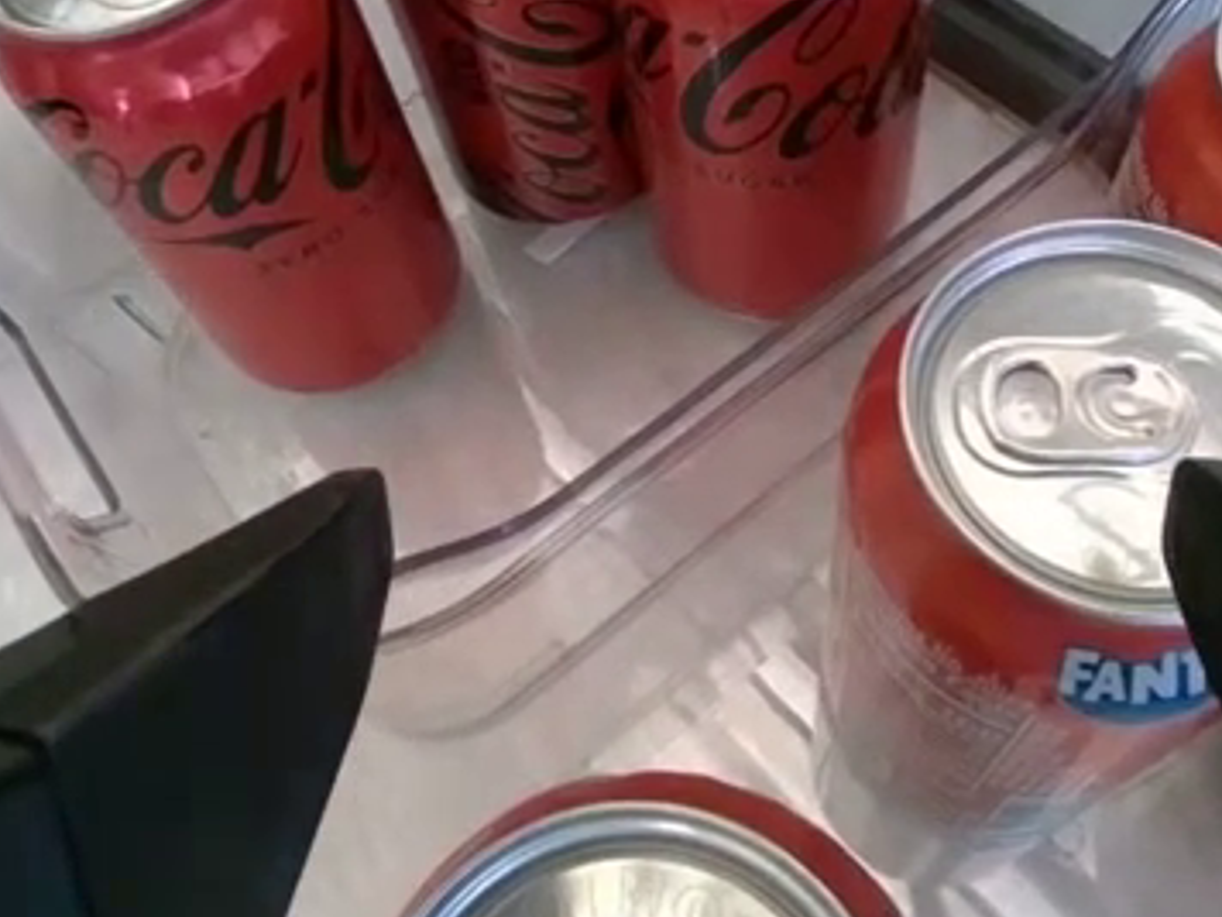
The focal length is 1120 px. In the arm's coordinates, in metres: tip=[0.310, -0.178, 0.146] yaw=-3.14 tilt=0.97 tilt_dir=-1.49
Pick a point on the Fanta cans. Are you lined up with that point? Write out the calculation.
Fanta cans: pixel (1079, 551)
Going straight down, the gripper lands at: (803, 833)
Error right in the image ≈ 0.034 m
Error up in the image ≈ 0.007 m
Image right, in the arm's axes = (cos(yaw), sin(yaw)) = (cos(-3.14), sin(-3.14)) = (-1.000, -0.002)
Image up, in the arm's axes = (-sin(yaw), cos(yaw)) = (0.002, -1.000)
Move = error right * image right + error up * image up = 0.034 * (-1.000, -0.002) + 0.007 * (0.002, -1.000) = (-0.034, -0.007) m
New position = tip + move = (0.310, -0.178) + (-0.034, -0.007) = (0.276, -0.185) m
Distance to move = sqrt((-0.034)^2 + (-0.007)^2) = 0.035 m
Lined up (within 0.02 m)? 0.035 >= 0.02, so no
